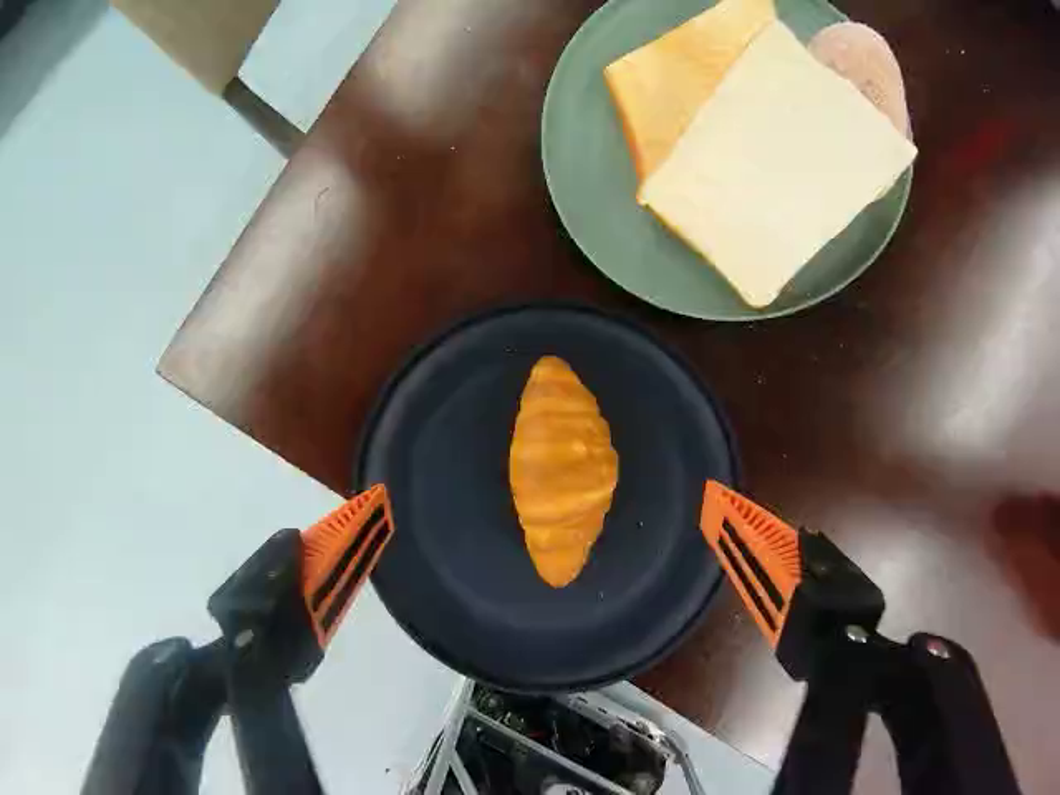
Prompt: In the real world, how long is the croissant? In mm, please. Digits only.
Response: 139

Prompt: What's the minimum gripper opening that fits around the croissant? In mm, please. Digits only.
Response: 65

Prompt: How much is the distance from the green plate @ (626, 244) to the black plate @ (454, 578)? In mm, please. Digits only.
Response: 260

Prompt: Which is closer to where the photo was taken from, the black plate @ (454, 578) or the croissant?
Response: croissant

